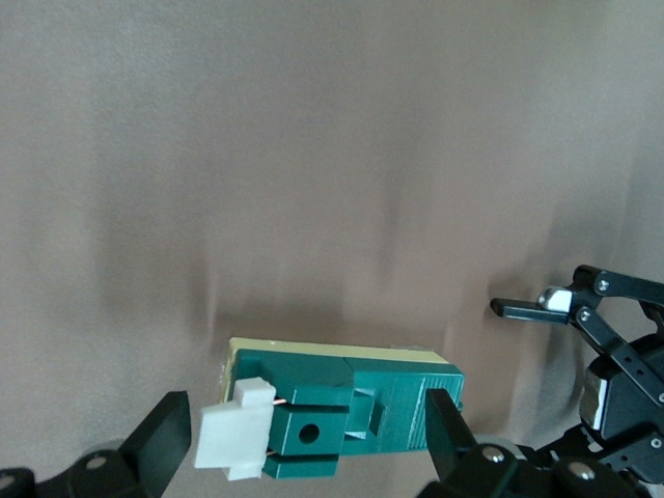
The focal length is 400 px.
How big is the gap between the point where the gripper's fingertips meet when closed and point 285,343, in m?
0.04

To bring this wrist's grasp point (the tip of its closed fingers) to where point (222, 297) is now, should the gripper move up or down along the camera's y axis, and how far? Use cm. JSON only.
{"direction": "up", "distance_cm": 3.8}

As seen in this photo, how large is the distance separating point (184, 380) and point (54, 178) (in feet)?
0.34

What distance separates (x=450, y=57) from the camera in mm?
212

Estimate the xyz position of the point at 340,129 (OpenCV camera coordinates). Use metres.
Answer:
(0.003, -0.059, 0.196)

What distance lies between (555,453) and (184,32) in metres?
0.31

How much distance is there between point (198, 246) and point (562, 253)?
8.97 inches

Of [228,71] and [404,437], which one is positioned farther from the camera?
[404,437]

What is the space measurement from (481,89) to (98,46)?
187 millimetres

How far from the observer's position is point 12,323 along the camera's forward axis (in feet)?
0.53

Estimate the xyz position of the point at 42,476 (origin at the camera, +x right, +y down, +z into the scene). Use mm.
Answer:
(-125, 97, 171)

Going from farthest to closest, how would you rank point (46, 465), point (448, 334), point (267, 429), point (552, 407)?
point (552, 407) > point (448, 334) > point (46, 465) > point (267, 429)

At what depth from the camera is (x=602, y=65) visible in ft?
0.82

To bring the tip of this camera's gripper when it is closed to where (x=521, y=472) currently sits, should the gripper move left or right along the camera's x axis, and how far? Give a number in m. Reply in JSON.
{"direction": "right", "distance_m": 0.057}

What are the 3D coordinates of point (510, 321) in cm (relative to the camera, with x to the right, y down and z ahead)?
(11.3, 4.5, 25.6)

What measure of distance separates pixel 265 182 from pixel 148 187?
0.05m

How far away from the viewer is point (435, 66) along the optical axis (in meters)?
0.21

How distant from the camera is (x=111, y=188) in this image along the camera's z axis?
0.17m

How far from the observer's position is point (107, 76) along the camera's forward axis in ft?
0.52

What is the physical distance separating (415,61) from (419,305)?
131mm

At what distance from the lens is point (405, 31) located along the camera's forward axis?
0.20m

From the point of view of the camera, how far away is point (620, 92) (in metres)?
0.26

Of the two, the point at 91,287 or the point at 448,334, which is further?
the point at 448,334

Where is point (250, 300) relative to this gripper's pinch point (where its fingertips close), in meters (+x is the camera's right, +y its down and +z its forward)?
(-0.029, -0.036, 0.029)

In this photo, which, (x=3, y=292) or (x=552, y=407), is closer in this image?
(x=3, y=292)

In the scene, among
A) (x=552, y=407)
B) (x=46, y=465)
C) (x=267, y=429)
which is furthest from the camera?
(x=552, y=407)

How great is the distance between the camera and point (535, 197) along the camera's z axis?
0.814ft
